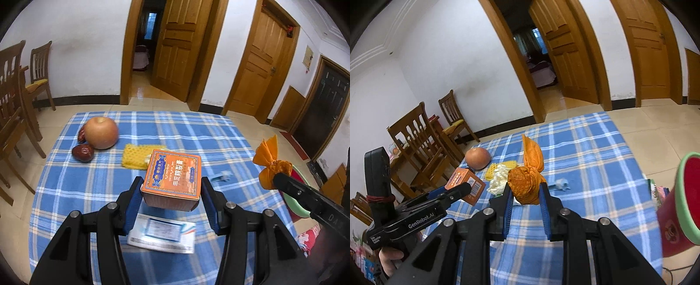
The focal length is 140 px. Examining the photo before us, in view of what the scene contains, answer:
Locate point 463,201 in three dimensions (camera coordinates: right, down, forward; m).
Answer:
(-0.166, 0.132, 0.316)

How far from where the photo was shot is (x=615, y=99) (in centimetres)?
120.9

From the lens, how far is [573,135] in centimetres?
34.4

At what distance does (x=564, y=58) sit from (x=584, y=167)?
1.908m

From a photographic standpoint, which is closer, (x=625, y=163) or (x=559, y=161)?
(x=625, y=163)

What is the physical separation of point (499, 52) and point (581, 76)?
1.099m

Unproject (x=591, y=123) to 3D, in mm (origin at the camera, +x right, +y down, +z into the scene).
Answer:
(189, -82, 346)

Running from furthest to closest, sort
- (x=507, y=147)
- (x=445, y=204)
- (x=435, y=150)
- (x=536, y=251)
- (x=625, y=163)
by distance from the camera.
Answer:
(x=435, y=150), (x=507, y=147), (x=625, y=163), (x=536, y=251), (x=445, y=204)

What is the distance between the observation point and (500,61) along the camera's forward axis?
4.088ft

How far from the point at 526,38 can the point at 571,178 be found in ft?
13.531

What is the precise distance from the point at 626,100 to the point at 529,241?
5.579 ft

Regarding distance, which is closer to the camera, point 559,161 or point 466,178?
point 466,178

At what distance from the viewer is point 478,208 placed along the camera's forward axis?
281 mm

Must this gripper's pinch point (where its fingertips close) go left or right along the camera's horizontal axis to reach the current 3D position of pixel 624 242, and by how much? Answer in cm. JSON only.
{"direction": "right", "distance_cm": 5.2}

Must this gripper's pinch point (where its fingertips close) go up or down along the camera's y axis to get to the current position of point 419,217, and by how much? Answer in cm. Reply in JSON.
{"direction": "down", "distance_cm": 2.6}

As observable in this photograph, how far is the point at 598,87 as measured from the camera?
4.290 ft

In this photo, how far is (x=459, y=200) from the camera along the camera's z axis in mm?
325

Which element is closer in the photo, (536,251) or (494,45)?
(536,251)

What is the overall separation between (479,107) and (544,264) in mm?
1888

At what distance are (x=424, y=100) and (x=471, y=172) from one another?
2.520m

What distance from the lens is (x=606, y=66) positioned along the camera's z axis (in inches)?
39.37

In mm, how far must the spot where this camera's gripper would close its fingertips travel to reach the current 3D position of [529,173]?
17

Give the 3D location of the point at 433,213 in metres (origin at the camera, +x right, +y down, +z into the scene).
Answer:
(-0.092, 0.061, 0.102)

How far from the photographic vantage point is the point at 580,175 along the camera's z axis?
244 mm

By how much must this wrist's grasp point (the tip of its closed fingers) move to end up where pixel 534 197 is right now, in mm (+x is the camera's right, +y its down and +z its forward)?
(7, 6, -8)

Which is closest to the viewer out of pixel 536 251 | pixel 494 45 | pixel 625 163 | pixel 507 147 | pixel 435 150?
pixel 536 251

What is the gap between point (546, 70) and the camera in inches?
109.08
